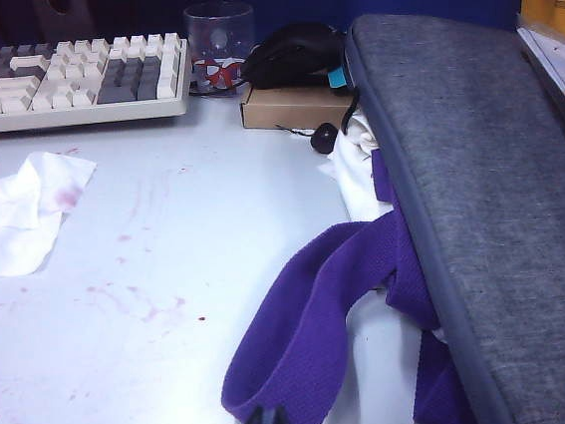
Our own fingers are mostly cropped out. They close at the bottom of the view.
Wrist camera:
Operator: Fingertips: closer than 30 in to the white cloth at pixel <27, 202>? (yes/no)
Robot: Yes.
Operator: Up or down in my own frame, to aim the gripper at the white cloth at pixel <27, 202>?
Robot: Down.
